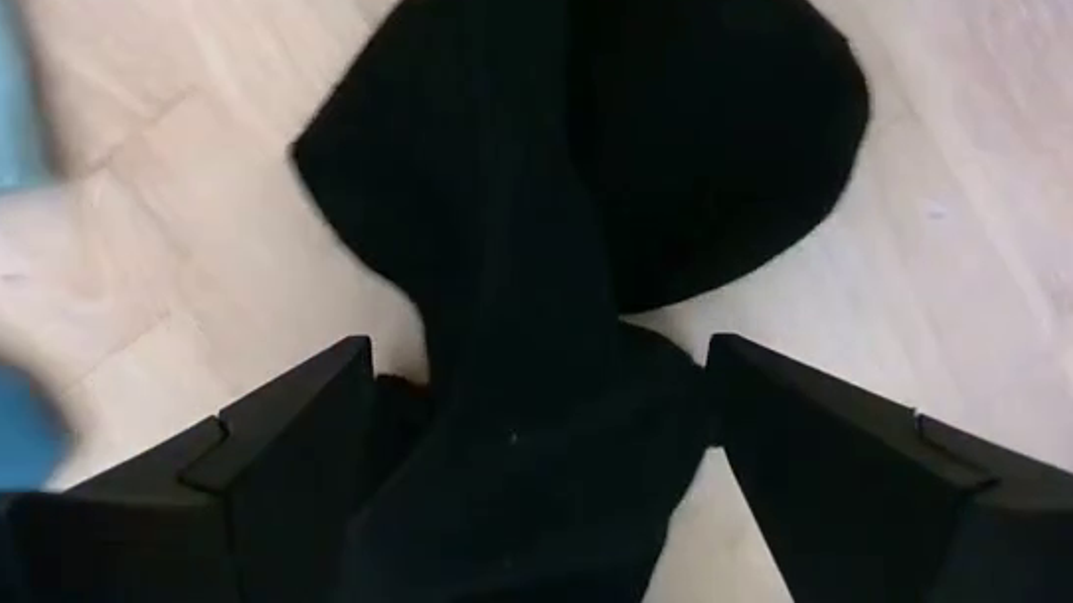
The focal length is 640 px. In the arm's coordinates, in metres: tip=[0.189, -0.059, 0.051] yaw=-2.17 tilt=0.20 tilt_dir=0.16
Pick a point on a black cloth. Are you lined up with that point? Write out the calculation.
Black cloth: pixel (601, 188)
Going straight down, the gripper lands at: (546, 285)
Error right in the picture ≈ 0.013 m
Error up in the picture ≈ 0.023 m
Picture right, in the arm's axes = (cos(yaw), sin(yaw)) = (cos(-2.17), sin(-2.17)) = (-0.564, -0.826)
Picture up, in the arm's axes = (-sin(yaw), cos(yaw)) = (0.826, -0.564)
Move = error right × picture right + error up × picture up = 0.013 × (-0.564, -0.826) + 0.023 × (0.826, -0.564) = (0.012, -0.024) m
Target = tip + move = (0.189, -0.059) + (0.012, -0.024) = (0.201, -0.083) m
Length of the move = √(0.012² + (-0.024)²) = 0.027 m
Lined up (within 0.02 m)? 0.027 ≥ 0.02, so no
